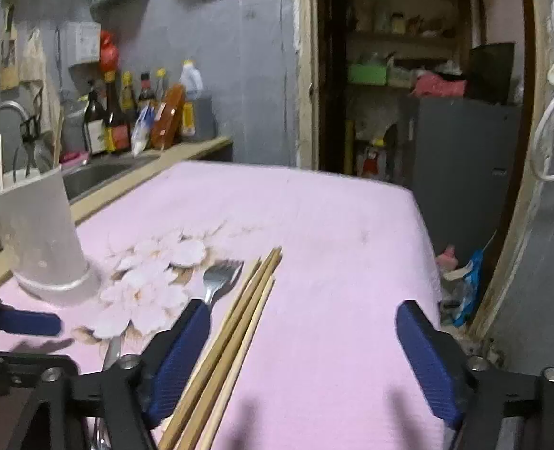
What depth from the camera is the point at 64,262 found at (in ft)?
0.734

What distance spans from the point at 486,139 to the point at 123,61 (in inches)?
56.04

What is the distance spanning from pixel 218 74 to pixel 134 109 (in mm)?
305

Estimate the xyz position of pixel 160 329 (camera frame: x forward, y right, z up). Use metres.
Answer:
(0.216, -0.097, -0.084)

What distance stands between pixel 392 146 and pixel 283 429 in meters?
1.657

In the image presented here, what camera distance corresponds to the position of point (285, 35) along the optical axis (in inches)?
26.80

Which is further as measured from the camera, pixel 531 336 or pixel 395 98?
pixel 395 98

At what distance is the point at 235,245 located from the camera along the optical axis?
1.045 ft

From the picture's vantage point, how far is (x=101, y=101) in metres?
0.796

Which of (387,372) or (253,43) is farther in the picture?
(253,43)

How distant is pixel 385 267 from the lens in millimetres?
263

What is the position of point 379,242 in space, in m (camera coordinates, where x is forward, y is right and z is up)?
(0.303, 0.111, -0.019)

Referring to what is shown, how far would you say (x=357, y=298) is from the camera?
23.0 centimetres

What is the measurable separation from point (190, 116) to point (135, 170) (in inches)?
9.83

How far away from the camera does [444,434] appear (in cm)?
12.2

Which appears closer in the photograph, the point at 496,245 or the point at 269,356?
the point at 269,356

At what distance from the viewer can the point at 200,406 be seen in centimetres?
14.8
